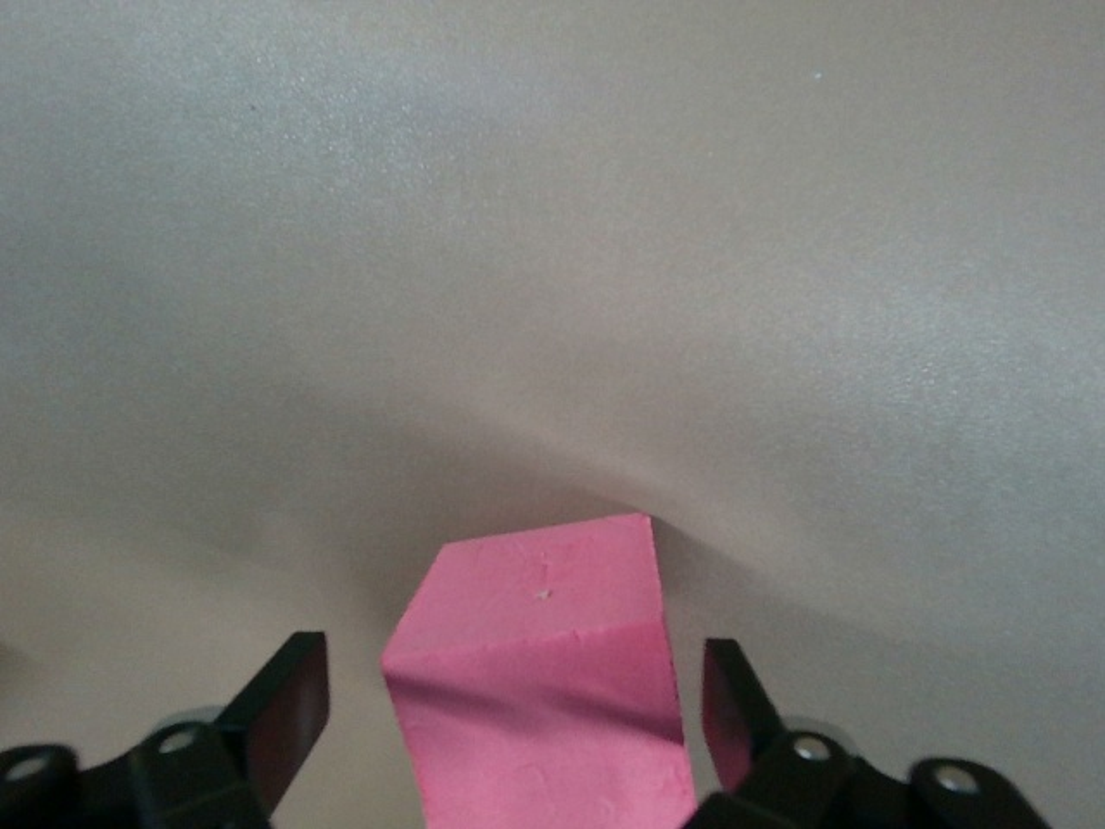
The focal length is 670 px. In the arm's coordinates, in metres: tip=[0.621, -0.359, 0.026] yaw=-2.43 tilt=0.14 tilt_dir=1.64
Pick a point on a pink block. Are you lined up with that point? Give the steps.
Pink block: at (527, 660)
Where the gripper would land: (515, 675)
Error right in the picture ≈ 0.007 m
Error up in the picture ≈ 0.020 m
Picture right, in the arm's axes = (cos(yaw), sin(yaw)) = (cos(-2.43), sin(-2.43)) = (-0.757, -0.653)
Picture up, in the arm's axes = (-sin(yaw), cos(yaw)) = (0.653, -0.757)
Move = error right × picture right + error up × picture up = 0.007 × (-0.757, -0.653) + 0.020 × (0.653, -0.757) = (0.008, -0.020) m
New position = tip + move = (0.621, -0.359) + (0.008, -0.020) = (0.629, -0.379) m
Distance to move = √(0.008² + (-0.020)²) = 0.022 m
Lined up (within 0.02 m)? 0.022 ≥ 0.02, so no
